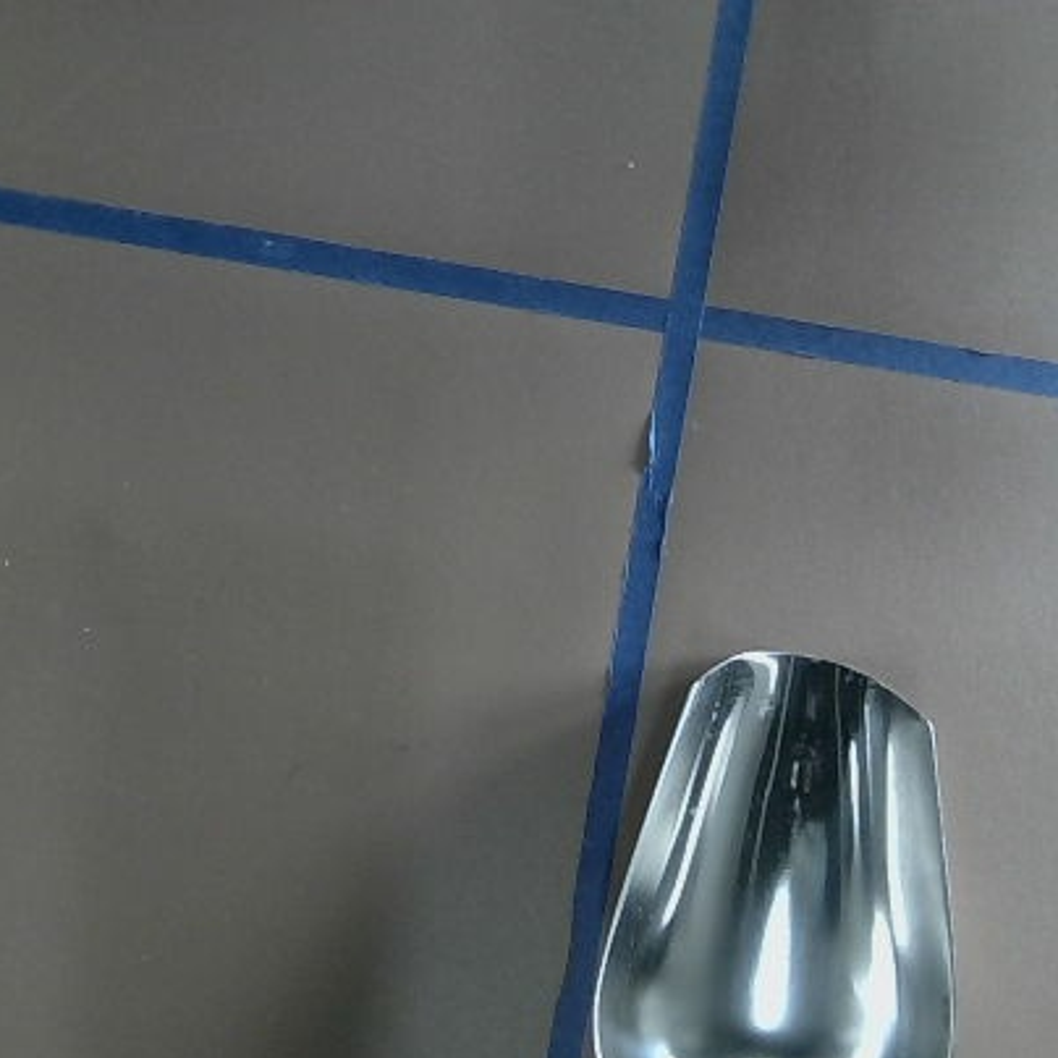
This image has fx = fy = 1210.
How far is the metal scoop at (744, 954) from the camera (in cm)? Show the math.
Real size ≈ 10.1 cm
Edges: (603, 954), (951, 954)
Size in the image = 951 - 603 = 348 px
Distance = focal length × real size / size in the image = 1210 × 10.1 / 348 = 35.1 cm
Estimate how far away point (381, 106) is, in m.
0.352
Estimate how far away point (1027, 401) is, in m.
0.361
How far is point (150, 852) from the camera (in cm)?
35.6
